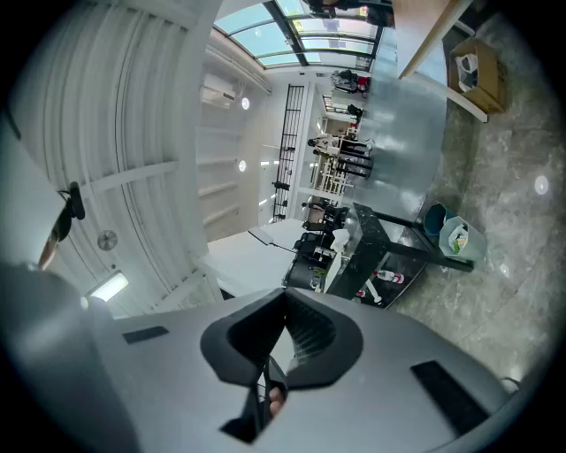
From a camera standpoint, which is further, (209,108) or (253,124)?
(253,124)

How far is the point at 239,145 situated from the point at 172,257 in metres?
6.085

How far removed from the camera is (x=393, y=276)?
763 millimetres

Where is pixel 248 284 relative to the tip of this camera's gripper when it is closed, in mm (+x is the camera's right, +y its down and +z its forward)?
(-530, 893, 1802)

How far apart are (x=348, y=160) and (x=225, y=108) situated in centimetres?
534.2

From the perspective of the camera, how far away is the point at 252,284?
1947 mm

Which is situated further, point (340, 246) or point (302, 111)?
point (302, 111)

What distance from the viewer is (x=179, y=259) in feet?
6.318

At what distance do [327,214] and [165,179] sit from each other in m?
3.299

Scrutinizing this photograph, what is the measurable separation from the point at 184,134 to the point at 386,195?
2851 mm

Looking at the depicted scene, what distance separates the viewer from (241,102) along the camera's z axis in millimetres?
4568

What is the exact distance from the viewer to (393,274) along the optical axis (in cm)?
76.9

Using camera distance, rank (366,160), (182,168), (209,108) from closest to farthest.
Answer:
(182,168)
(366,160)
(209,108)

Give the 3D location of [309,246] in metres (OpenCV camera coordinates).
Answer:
(0.546, 0.509, 2.836)

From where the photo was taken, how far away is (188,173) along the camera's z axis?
147.2 centimetres

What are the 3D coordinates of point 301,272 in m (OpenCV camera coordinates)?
(0.312, 0.891, 2.322)

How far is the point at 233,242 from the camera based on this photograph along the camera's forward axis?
3596 mm

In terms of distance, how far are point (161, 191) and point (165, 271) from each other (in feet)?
4.168

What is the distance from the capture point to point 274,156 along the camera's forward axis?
6443mm

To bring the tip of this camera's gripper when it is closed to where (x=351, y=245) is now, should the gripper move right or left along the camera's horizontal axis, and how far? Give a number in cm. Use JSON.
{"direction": "right", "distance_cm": 40.2}

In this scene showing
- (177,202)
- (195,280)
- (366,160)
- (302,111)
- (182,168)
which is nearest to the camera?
(182,168)

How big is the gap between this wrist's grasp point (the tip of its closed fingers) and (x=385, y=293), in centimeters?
129.0

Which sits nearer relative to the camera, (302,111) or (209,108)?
(209,108)

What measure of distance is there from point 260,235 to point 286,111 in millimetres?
6394

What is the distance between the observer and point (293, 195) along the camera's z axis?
6199 millimetres

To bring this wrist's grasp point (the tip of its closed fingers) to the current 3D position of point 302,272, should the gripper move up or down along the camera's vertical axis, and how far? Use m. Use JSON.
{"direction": "down", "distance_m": 0.840}

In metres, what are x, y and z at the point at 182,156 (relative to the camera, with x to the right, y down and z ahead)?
(-1.244, -0.821, 1.306)
